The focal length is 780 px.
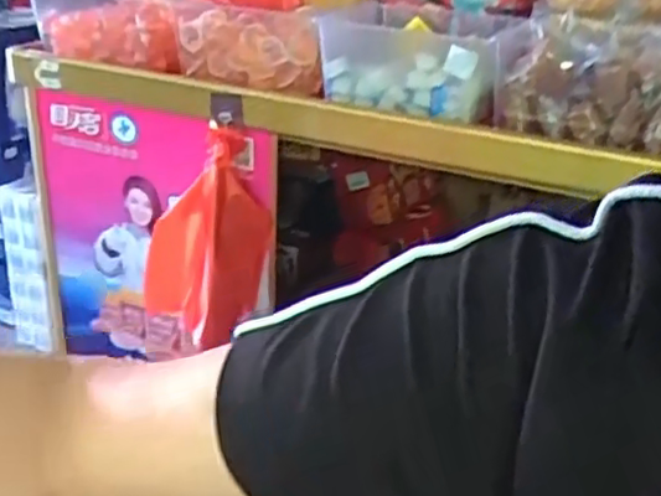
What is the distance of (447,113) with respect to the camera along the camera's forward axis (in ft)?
4.421

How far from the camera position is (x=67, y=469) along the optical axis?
28.8 centimetres

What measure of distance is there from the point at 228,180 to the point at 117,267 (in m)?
0.450

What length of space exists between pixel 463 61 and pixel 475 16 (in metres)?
0.325

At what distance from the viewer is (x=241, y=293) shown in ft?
4.945

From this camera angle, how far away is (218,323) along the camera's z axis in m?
1.478

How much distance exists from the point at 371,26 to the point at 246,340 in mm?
1288

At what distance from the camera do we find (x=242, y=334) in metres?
0.275

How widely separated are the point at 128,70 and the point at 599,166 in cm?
89.1

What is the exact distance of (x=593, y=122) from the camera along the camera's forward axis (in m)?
1.250

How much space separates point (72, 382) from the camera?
0.311m

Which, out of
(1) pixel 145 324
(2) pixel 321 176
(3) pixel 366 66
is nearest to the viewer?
(3) pixel 366 66

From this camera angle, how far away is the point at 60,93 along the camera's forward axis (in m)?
1.565

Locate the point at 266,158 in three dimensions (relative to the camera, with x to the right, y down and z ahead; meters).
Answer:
(-0.120, -0.167, 1.456)

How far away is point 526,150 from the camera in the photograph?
1220 mm

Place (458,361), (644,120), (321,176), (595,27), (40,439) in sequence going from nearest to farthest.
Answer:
(458,361) < (40,439) < (644,120) < (595,27) < (321,176)

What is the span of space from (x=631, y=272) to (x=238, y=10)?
1443mm

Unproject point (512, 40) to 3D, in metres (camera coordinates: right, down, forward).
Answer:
(0.325, -0.370, 1.402)

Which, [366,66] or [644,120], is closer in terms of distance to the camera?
[644,120]

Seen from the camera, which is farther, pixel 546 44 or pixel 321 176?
pixel 321 176

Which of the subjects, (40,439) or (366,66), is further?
(366,66)

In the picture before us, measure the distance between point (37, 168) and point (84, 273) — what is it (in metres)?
0.279

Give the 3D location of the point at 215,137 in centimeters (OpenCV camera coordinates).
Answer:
(-20.7, -19.9, 140.2)
